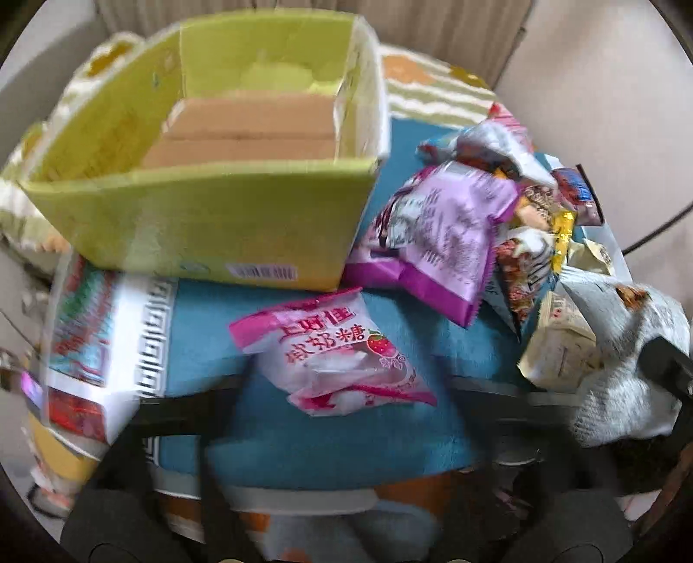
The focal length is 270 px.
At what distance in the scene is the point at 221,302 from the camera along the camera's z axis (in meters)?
0.181

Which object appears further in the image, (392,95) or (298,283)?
(392,95)

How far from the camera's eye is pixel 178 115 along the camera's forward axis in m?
0.259

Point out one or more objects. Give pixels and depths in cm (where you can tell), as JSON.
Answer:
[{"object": "printed flat pack", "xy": [91, 338]}, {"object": "pink strawberry sweet bag", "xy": [334, 347]}, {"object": "purple bag", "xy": [442, 234], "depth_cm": 14.9}, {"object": "open yellow-green cardboard box", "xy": [208, 225], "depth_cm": 11.3}]

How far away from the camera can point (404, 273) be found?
171 mm

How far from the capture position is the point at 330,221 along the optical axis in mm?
118

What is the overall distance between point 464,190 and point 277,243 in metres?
0.114

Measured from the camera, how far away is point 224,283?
0.186m

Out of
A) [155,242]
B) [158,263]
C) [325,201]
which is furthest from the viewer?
[158,263]

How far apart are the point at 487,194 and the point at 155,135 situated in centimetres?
35.3

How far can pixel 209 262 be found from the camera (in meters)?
0.149

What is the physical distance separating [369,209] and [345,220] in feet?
0.404

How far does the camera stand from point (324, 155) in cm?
25.0

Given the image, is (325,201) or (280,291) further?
(280,291)

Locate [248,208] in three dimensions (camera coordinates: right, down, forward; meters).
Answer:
(-0.040, -0.025, 0.104)

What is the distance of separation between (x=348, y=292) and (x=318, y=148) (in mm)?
158

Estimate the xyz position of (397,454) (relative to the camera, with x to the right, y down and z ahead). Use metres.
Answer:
(0.037, 0.131, 0.152)

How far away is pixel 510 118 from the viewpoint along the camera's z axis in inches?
9.94
